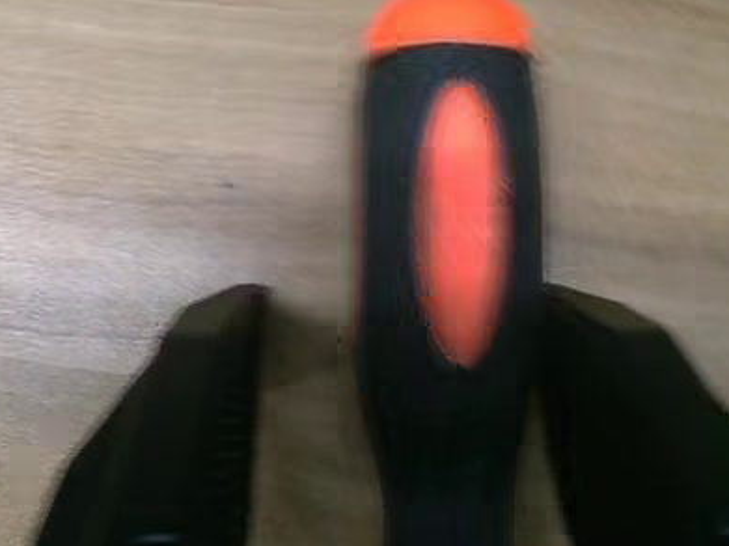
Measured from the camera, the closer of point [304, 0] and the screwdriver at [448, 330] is the screwdriver at [448, 330].
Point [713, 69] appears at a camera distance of 11.3 centimetres.
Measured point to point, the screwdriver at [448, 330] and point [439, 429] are 1.2 centimetres apart.
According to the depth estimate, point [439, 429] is 8.9 centimetres from the camera.
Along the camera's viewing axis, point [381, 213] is 9.4 centimetres out.
